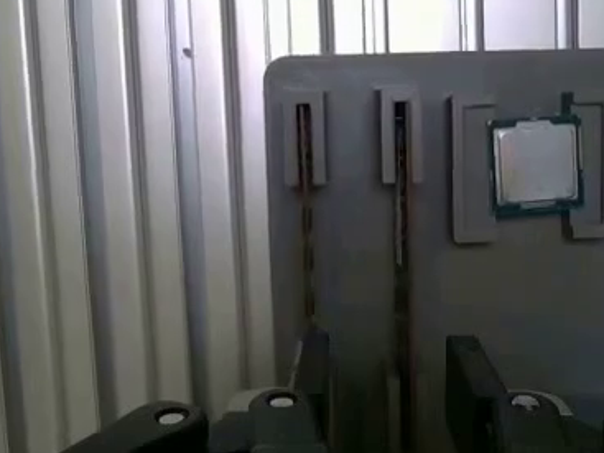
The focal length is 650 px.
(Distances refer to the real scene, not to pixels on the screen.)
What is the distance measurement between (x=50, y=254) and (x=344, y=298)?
124 mm

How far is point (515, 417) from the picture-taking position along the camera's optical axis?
0.11 metres

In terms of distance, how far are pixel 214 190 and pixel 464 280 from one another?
109mm

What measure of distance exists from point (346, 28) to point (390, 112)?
0.05 metres

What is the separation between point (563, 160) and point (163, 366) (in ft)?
0.61

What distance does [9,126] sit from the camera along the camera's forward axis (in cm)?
27.0

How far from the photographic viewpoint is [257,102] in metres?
0.26

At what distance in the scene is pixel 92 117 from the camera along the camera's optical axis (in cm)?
26.9

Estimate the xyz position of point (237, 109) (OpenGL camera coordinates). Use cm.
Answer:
(-2.6, 4.8, -26.5)

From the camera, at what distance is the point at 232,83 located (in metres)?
0.26

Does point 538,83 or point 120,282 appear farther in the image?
point 120,282

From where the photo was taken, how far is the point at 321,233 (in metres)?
0.26

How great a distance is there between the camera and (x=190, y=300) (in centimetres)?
28.0

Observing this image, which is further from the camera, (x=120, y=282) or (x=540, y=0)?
(x=120, y=282)

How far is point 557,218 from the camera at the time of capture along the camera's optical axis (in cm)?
25.9

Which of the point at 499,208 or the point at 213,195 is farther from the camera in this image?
the point at 213,195

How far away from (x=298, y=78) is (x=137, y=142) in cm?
7.2

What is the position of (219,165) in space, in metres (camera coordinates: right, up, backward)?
(-0.034, 0.025, -0.269)

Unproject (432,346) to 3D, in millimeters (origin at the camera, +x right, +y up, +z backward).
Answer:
(54, -49, -268)

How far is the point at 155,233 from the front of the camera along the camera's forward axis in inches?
10.85

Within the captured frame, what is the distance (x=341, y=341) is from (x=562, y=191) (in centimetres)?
10.6
